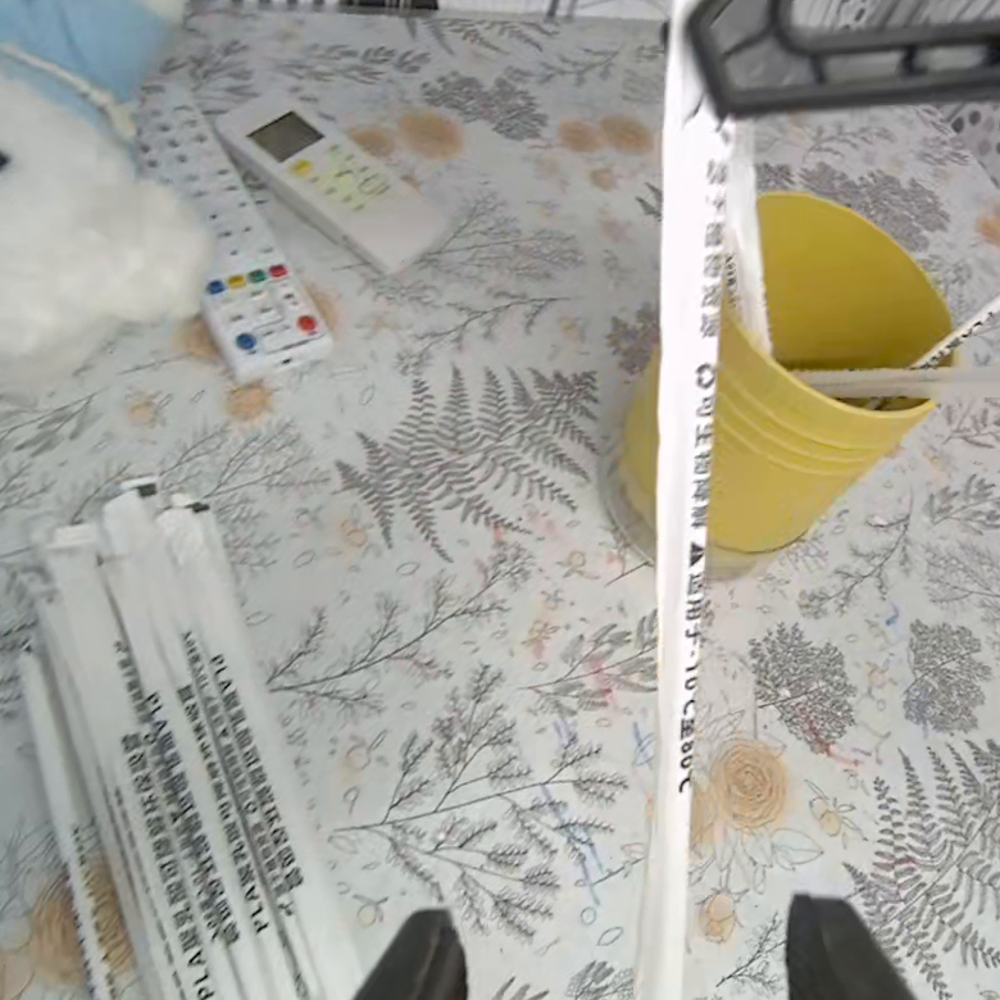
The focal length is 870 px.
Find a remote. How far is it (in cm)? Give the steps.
Position in the image: (290, 146)
Edge pixels: (237, 108), (423, 251)
Span in pixels = √((423 − 237)² + (251 − 108)²) = 235 px
True span ≈ 13.1 cm
Distance = focal length × true span / span in pixels = 870 × 13.1 / 235 = 48.5 cm
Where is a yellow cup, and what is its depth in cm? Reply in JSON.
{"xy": [854, 307], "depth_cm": 41.2}
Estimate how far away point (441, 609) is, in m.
0.393
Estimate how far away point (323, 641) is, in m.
0.367
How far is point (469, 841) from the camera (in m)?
0.346
